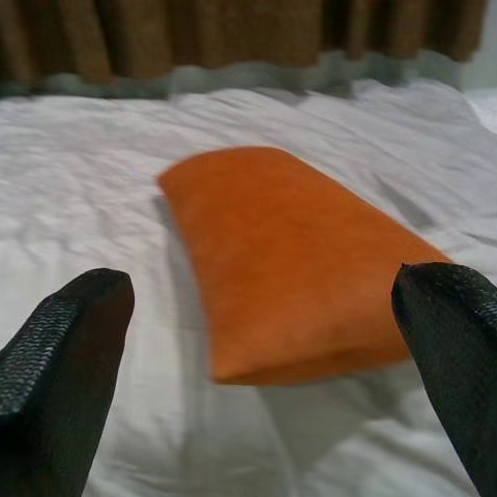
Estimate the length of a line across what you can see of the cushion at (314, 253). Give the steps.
Actual span ≈ 20.0 cm
Endpoints: (199, 285), (406, 229)
Apparent span = √((406 - 199)² + (285 - 229)²) = 214 px
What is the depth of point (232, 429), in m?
0.387
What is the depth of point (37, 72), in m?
1.064
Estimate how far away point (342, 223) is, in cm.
39.7
